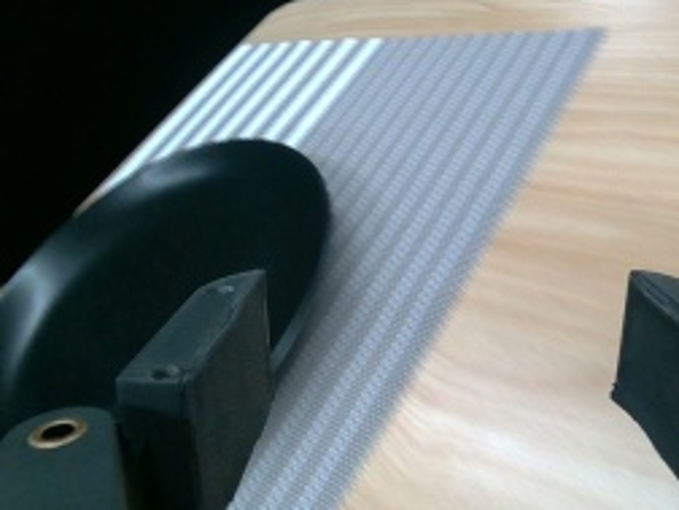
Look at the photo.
Query: closer to camera: the spot at [200, 446] or the placemat at [435, 155]?
Result: the spot at [200, 446]
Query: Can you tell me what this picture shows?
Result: A robot gripper's dark jaws are open over a light wooden table, where a round black pan-like dish rests on a striped mat.
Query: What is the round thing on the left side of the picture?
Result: A black, shallow pan or dish
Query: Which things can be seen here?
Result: A round black pan or dish, a grey and white striped placemat, a wooden table and the gripper's jaws.
